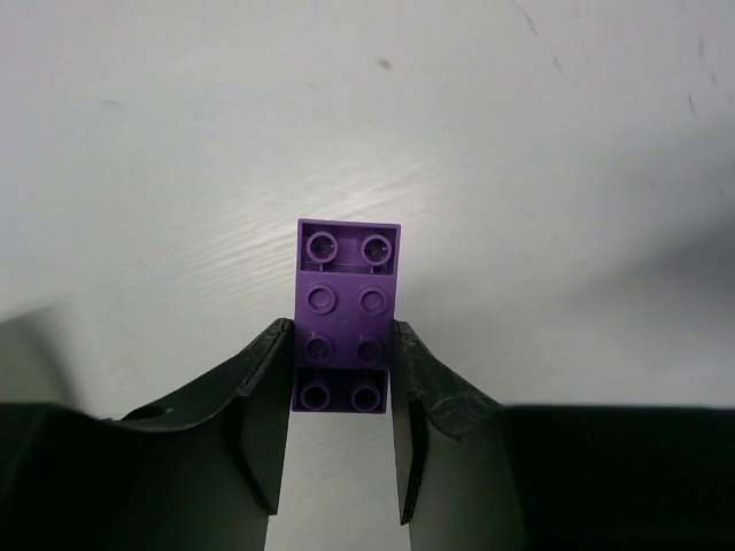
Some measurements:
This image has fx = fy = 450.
true length of the purple lego = 6.0cm
the purple lego width estimate = 3.0cm
the purple lego depth from viewpoint = 14.1cm
